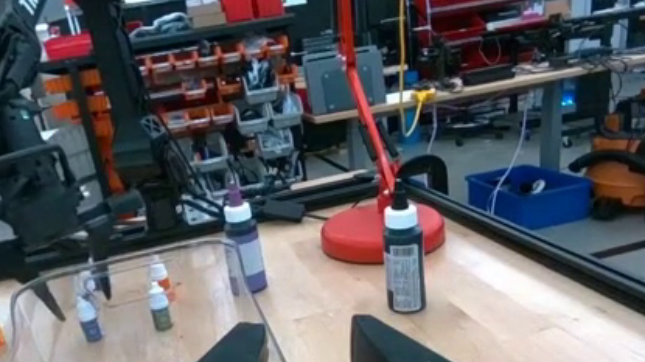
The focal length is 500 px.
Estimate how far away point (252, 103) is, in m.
2.30
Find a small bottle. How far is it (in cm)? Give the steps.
Location: (404, 235)
Endpoints: (401, 185), (406, 312)
Apparent size = √((406 - 401)² + (312 - 185)²) = 127 px
Actual size ≈ 11.7 cm
Distance from the camera = focal length · actual size / apparent size = 500 · 11.7 / 127 = 46.1 cm
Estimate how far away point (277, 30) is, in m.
2.31
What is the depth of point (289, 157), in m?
2.45
